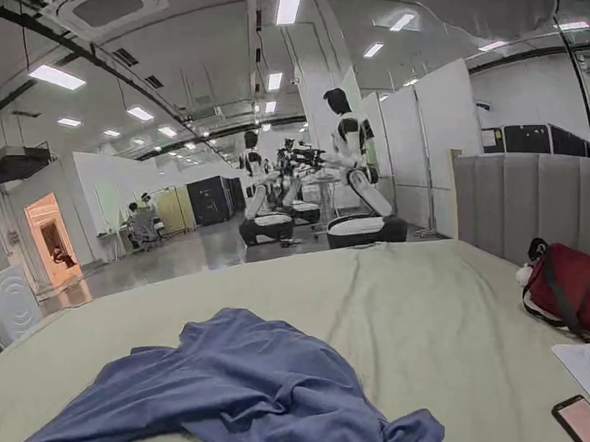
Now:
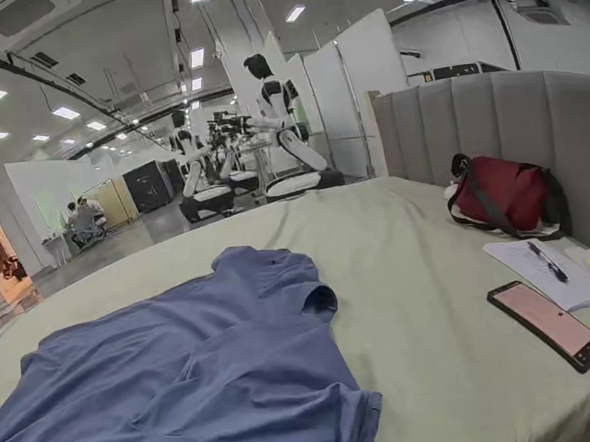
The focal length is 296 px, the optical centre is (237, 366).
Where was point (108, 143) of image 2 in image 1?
[176, 150]
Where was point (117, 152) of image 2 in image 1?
[183, 160]
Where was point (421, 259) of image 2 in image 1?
[494, 352]
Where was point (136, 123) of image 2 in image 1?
[207, 135]
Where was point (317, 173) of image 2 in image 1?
[381, 218]
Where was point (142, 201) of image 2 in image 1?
[201, 213]
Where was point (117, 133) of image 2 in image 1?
[186, 142]
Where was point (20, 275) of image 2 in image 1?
[70, 262]
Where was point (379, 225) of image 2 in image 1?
[453, 301]
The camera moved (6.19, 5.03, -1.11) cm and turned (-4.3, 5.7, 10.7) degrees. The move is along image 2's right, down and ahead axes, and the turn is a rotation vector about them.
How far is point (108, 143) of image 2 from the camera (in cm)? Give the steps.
In image 1: (176, 150)
Lens distortion: too large to triangulate
Depth ≈ 584.8 cm
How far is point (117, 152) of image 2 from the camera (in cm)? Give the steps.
In image 1: (183, 160)
Lens distortion: too large to triangulate
Depth ≈ 604.5 cm
